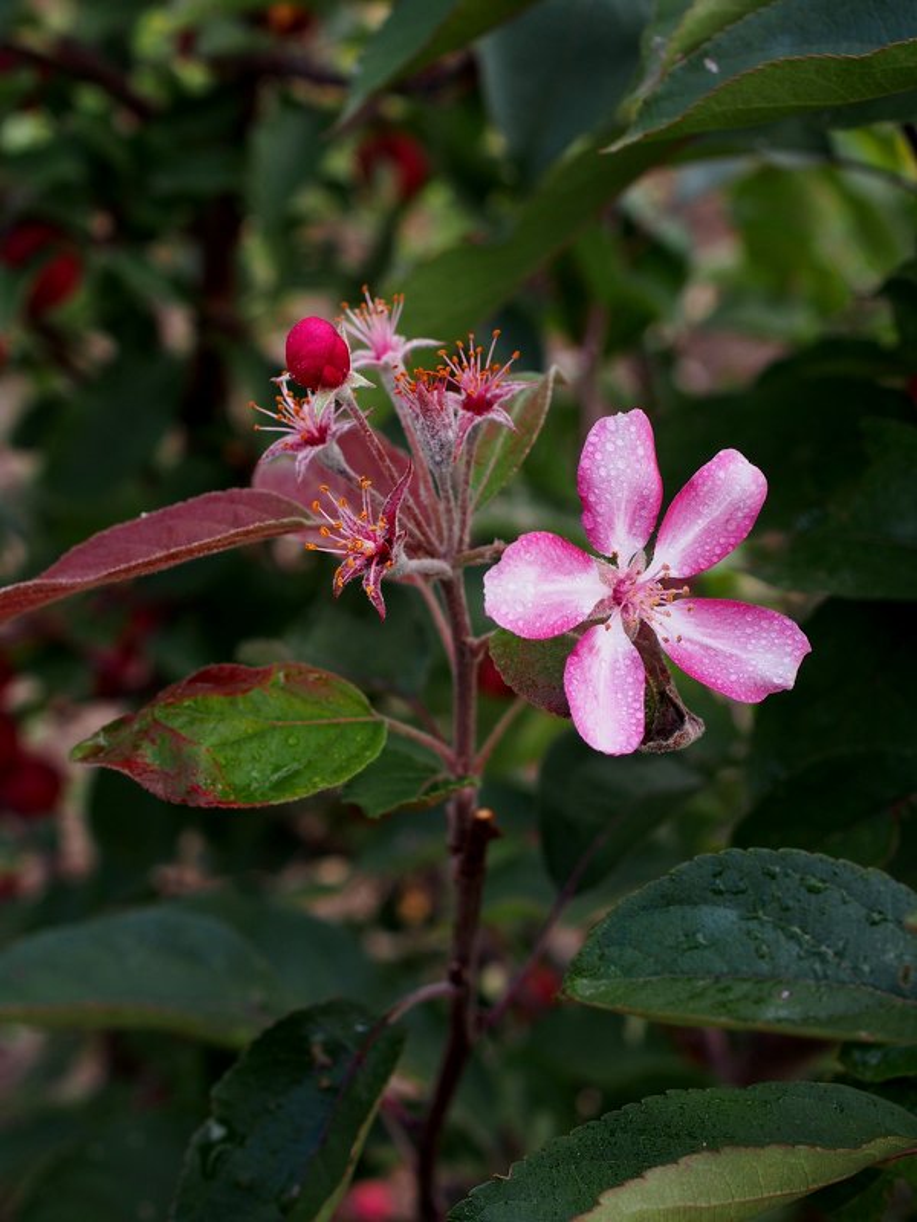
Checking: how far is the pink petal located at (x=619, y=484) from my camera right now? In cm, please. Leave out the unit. 25.8
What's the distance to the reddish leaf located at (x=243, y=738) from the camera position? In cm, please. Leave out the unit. 26.1
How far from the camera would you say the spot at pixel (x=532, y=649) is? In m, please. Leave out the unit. 0.256
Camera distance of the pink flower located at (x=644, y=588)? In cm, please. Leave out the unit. 26.2
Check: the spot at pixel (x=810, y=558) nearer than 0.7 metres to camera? yes
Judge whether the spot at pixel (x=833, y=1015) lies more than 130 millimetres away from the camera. yes
